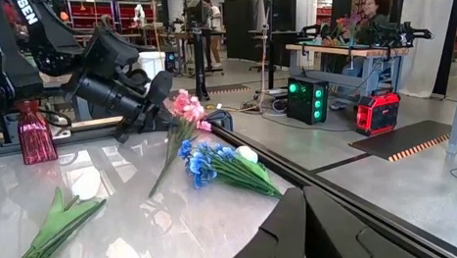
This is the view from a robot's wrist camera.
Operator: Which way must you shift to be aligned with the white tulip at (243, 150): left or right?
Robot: Left
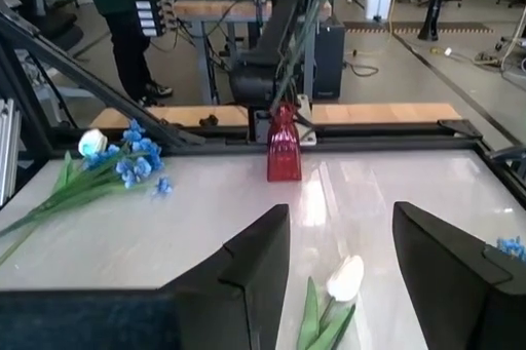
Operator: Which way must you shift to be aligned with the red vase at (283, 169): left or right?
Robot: Left
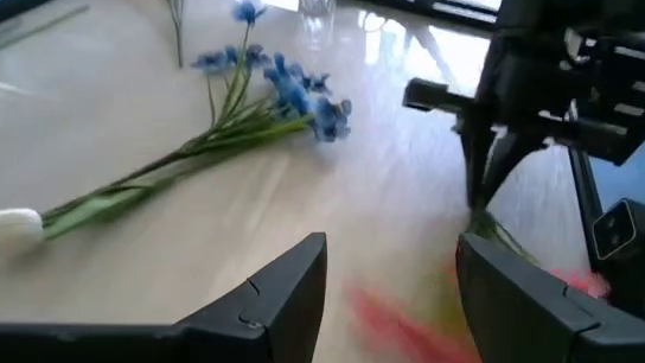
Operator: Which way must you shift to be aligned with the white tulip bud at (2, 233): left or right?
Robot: Left
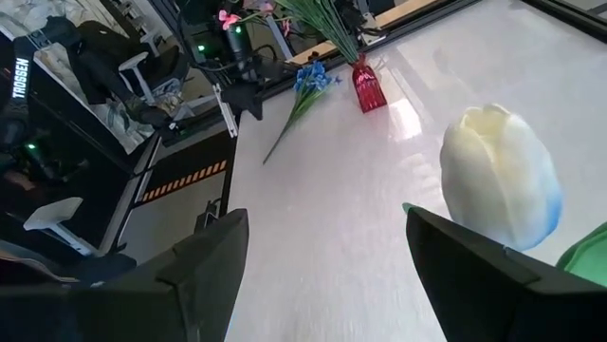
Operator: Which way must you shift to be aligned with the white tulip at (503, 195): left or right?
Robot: Right
